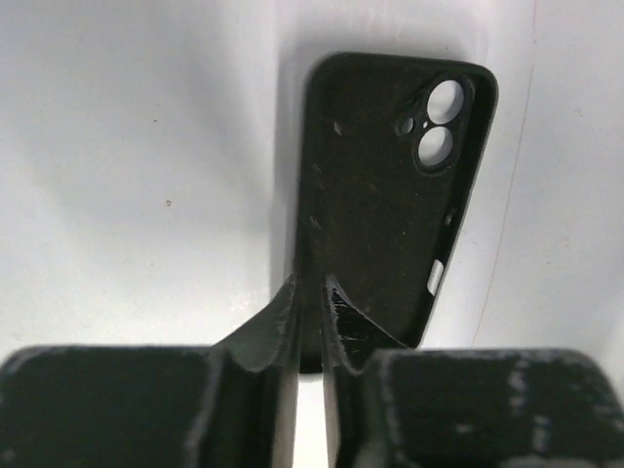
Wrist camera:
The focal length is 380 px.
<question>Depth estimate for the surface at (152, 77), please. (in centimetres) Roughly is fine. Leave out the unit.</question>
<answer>13</answer>
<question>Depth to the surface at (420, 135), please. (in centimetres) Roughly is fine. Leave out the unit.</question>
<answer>16</answer>
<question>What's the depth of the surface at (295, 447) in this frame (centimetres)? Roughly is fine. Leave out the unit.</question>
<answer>25</answer>
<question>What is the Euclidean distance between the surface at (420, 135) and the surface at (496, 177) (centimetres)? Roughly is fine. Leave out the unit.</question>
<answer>5</answer>
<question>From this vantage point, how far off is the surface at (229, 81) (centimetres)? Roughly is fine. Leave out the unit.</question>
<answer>13</answer>
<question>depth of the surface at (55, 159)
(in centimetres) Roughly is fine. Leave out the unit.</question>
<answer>14</answer>
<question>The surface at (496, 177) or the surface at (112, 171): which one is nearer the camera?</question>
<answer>surface at (112, 171)</answer>
